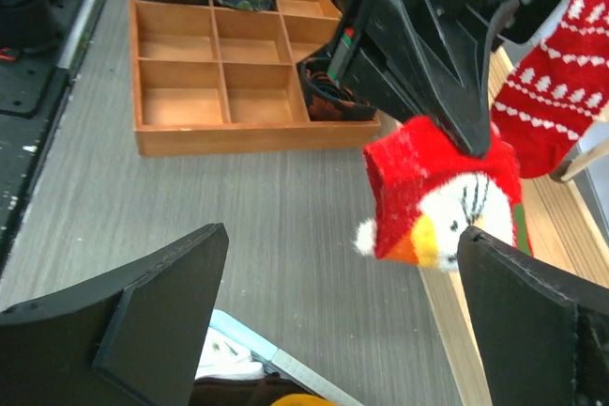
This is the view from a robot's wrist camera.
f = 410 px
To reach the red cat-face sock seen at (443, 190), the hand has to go right.
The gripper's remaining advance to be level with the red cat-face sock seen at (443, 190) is 1.7 cm.
